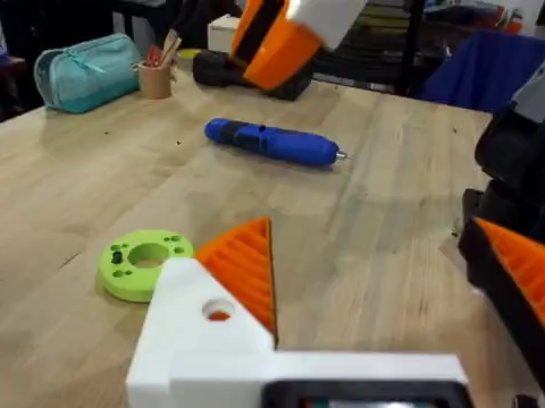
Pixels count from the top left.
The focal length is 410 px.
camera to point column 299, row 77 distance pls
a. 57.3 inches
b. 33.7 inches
b.
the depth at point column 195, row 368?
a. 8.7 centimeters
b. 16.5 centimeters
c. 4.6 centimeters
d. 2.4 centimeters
a.
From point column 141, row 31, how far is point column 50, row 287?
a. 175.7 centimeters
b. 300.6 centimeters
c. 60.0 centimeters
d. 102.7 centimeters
a.
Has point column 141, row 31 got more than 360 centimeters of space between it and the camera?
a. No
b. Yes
a.
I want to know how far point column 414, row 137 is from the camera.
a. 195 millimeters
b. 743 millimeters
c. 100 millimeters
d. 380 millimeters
b.
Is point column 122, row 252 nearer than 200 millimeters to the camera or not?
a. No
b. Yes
a.
